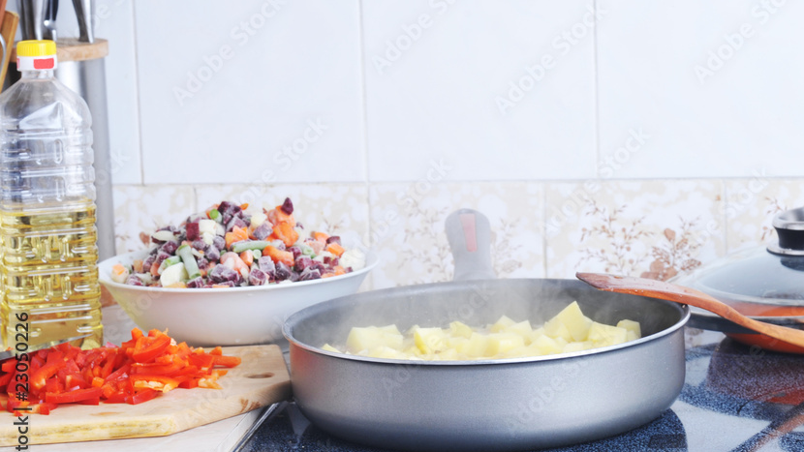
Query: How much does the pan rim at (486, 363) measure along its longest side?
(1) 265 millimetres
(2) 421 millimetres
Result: 1
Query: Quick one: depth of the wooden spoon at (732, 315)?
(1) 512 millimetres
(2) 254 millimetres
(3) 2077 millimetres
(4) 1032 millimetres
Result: 4
